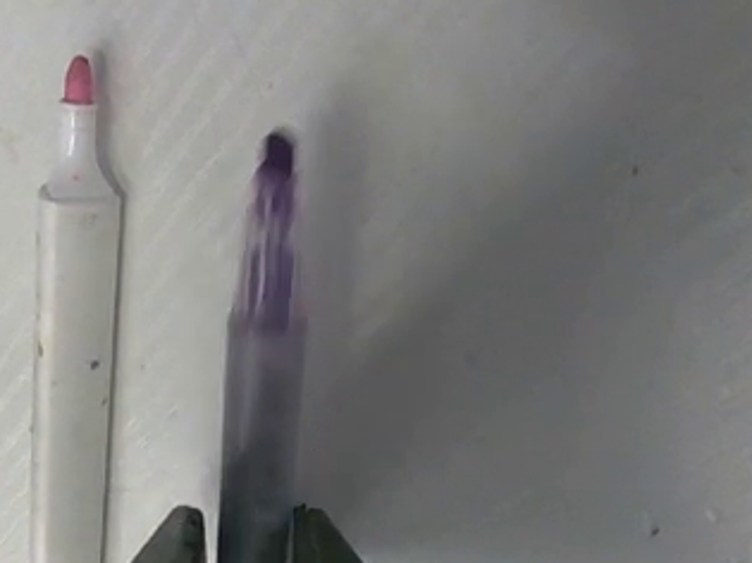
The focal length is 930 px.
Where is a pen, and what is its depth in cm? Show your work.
Pixel: (263, 366)
Opposite edges: (222, 437), (293, 440)
Span in pixels = √((293 - 222)² + (440 - 437)²) = 71 px
Physical span ≈ 1.1 cm
Depth = focal length · physical span / span in pixels = 930 · 1.1 / 71 = 14.4 cm
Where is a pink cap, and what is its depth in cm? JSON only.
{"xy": [77, 79], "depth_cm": 13.1}
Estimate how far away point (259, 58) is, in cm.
12.6
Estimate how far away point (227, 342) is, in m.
0.142
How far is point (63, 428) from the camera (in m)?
0.153
